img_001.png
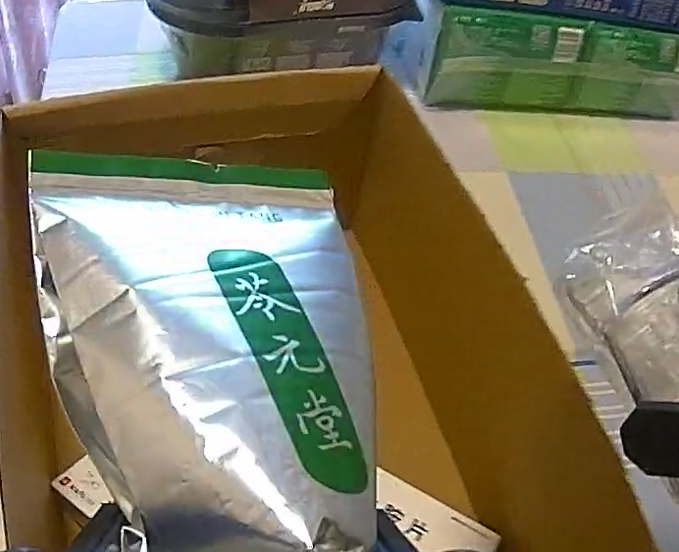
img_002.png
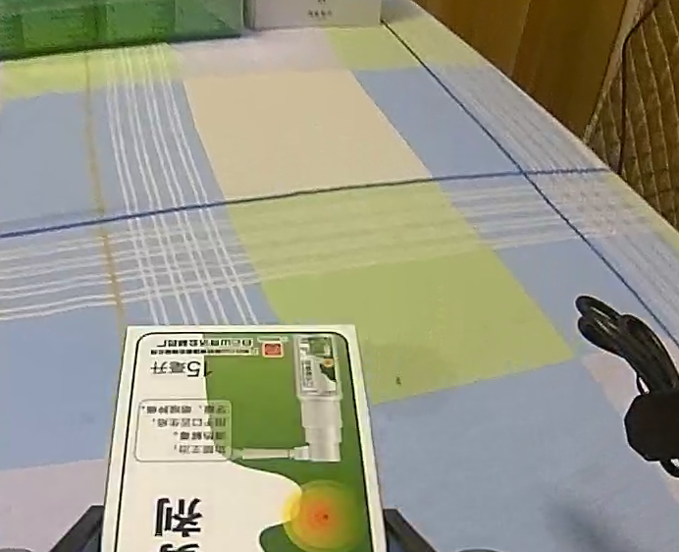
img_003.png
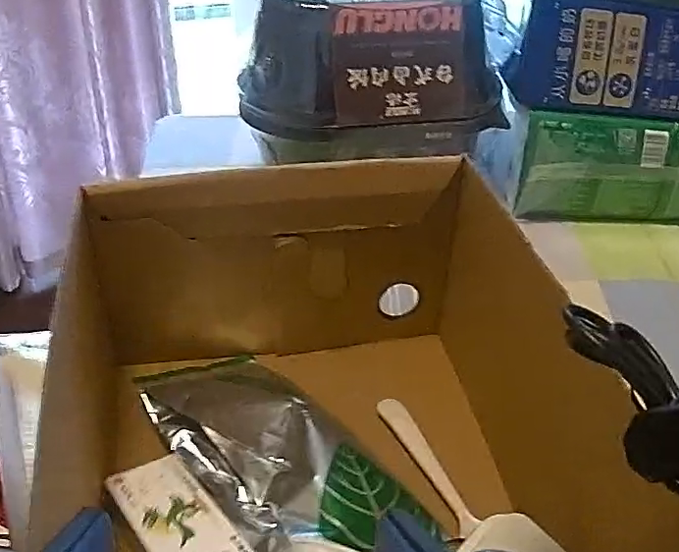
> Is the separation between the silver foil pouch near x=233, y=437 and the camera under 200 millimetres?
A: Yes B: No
B
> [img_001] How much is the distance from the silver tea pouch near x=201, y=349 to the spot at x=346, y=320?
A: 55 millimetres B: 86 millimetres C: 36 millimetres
C
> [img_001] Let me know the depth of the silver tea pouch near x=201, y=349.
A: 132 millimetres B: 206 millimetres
A
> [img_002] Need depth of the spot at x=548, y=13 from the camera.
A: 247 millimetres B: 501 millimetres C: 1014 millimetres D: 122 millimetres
C
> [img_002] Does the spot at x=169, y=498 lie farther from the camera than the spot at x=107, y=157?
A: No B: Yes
A
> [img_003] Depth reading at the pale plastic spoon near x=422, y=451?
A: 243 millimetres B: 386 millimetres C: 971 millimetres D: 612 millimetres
B
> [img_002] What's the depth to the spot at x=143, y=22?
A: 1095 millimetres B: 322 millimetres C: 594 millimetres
C
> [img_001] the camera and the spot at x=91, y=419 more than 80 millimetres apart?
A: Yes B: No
A
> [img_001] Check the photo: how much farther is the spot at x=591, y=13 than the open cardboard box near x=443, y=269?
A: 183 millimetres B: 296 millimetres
A
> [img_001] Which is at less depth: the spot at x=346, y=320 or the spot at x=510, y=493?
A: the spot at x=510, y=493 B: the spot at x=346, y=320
B
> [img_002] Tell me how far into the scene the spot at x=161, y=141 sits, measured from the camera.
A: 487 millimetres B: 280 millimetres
A
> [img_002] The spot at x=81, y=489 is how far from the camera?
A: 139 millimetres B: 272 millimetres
B
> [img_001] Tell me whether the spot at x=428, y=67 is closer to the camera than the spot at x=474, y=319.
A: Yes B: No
B
